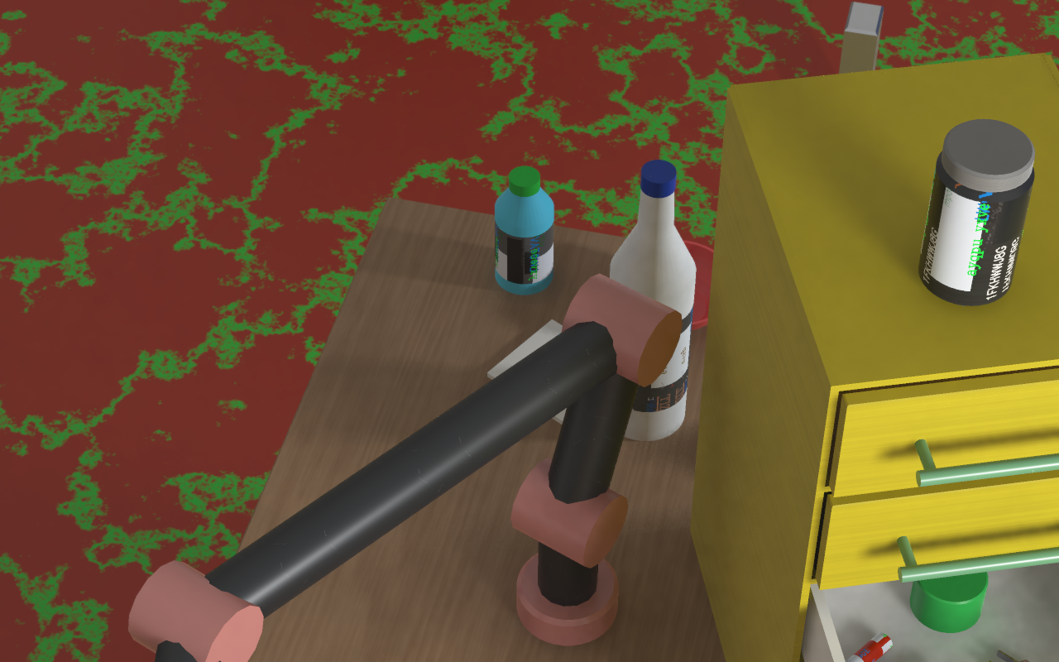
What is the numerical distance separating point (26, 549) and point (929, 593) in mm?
1678

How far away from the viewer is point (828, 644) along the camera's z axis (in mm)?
1659

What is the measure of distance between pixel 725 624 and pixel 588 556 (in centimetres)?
14.5

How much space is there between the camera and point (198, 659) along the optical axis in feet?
5.500

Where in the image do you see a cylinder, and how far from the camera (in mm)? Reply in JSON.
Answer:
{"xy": [949, 602], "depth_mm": 1731}

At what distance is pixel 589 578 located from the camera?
1.977m

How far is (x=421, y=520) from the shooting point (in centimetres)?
210.5

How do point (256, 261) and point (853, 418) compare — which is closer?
point (853, 418)

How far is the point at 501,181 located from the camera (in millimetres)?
3620

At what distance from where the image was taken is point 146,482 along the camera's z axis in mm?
3191

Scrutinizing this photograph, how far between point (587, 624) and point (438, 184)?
1704mm

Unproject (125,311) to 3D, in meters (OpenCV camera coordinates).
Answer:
(-0.590, -0.028, 3.418)

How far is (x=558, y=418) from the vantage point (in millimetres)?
2185

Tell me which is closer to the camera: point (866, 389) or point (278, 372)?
point (866, 389)

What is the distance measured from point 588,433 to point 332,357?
43.5cm

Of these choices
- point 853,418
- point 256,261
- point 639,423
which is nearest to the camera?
point 853,418

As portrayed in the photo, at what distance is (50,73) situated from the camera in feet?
12.457

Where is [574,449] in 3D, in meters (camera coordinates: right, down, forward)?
(0.036, 0.096, 1.895)
